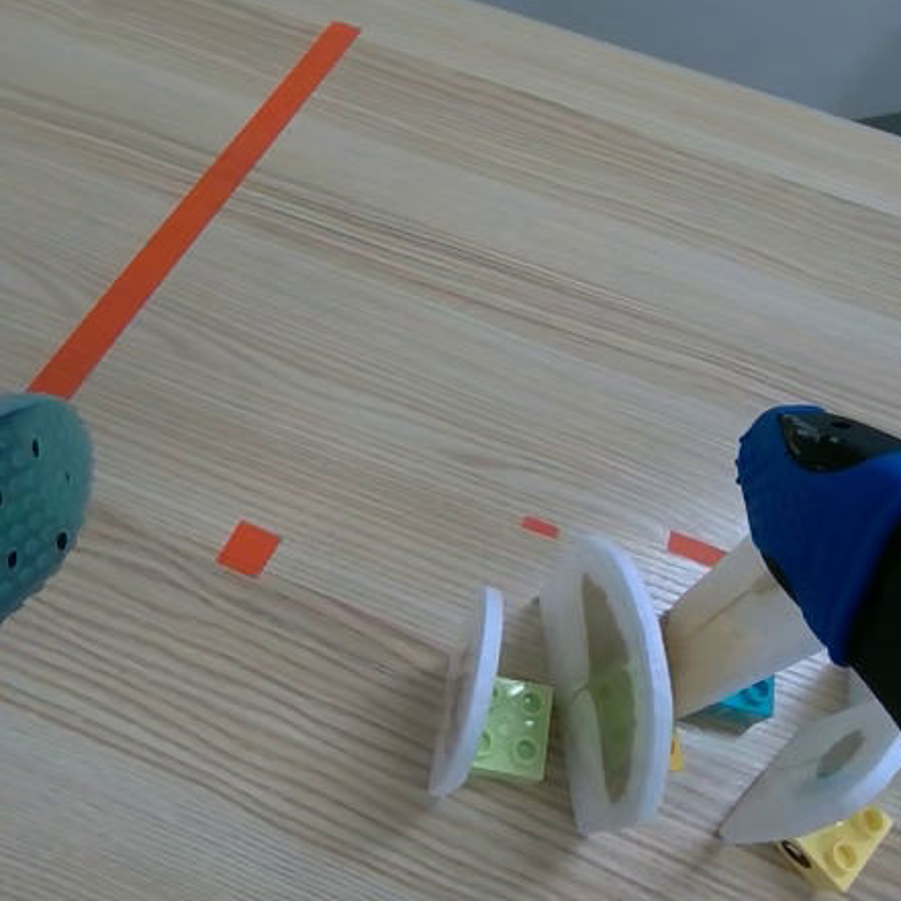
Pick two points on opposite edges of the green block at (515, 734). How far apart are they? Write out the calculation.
Actual size ≈ 3.3 cm
Edge pixels: (507, 779), (525, 682)
Size in the image = sqrt((525 - 507)^2 + (779 - 682)^2) = 99 px
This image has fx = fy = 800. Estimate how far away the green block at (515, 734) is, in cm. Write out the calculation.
Distance = focal length * actual size / size in the image = 800 * 3.3 / 99 = 26.7 cm
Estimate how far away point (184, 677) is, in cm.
29.7
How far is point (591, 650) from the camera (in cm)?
26.0
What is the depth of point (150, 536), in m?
0.32
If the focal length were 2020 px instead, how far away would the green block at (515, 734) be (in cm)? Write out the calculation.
Distance = focal length * actual size / size in the image = 2020 * 3.3 / 99 = 67.3 cm
